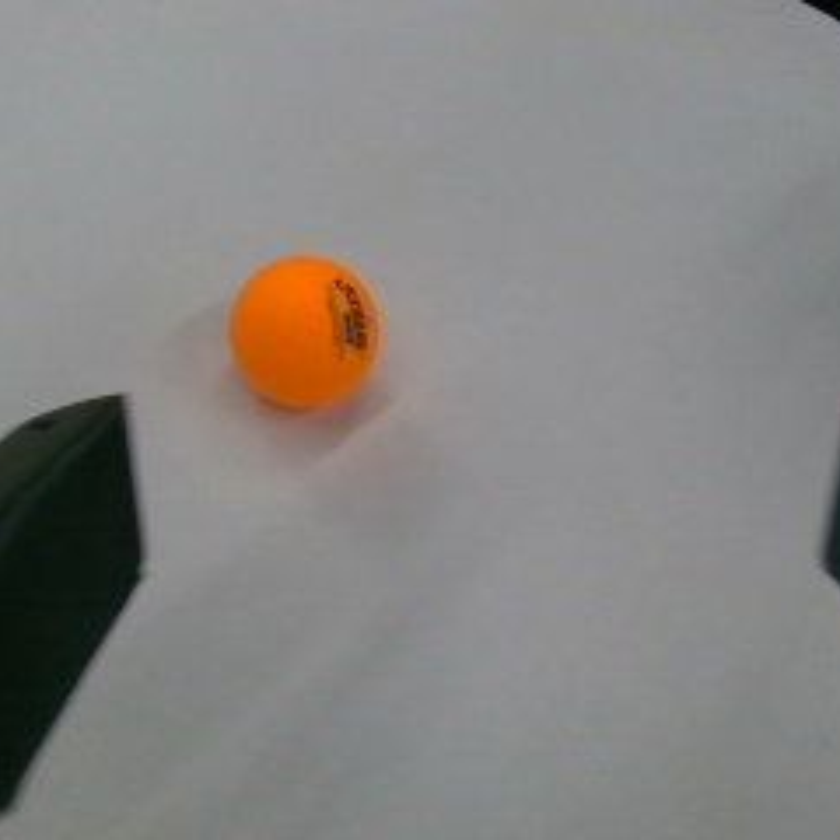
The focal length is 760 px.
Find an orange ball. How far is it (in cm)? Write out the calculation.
Position in the image: (302, 323)
Edges: (252, 385), (355, 281)
Size in the image = √((355 - 252)² + (385 - 281)²) = 146 px
True size ≈ 3.8 cm
Distance = focal length × true size / size in the image = 760 × 3.8 / 146 = 19.8 cm
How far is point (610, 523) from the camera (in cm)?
21.1
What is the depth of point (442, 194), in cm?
27.5
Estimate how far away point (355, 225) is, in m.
0.260
